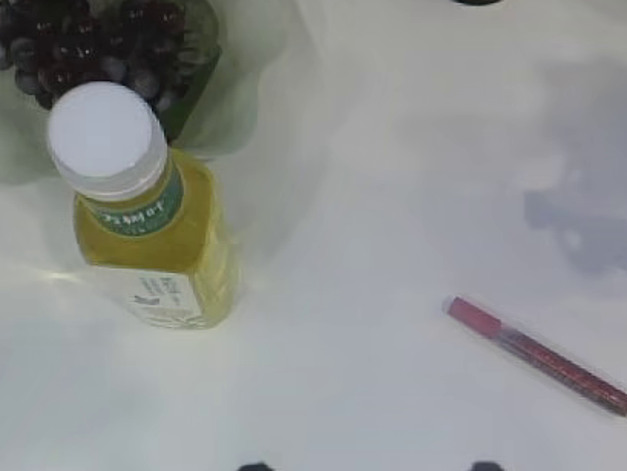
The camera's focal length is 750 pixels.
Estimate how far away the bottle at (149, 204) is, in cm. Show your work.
True span ≈ 6.5 cm
Edges: (76, 227), (215, 185)
Span in the image = √((215 - 76)² + (227 - 185)²) = 145 px
Distance from the camera = focal length · true span / span in the image = 750 · 6.5 / 145 = 33.6 cm
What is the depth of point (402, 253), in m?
0.490
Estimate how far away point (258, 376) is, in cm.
46.5
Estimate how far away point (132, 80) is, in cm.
45.3
